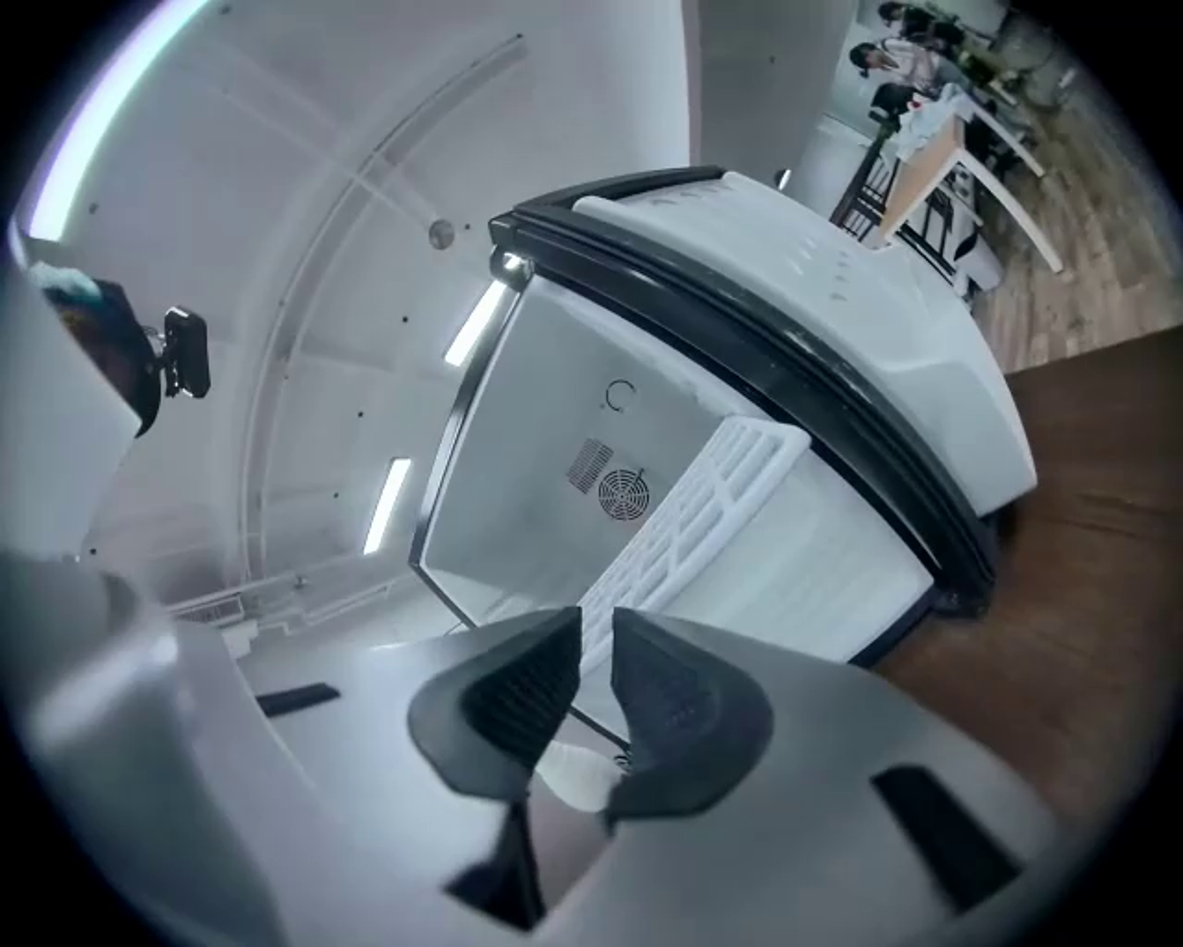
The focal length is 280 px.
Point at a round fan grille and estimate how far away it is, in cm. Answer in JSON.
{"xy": [627, 494], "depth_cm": 43.2}
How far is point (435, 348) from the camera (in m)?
2.70
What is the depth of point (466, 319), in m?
1.94
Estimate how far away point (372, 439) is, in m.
2.70
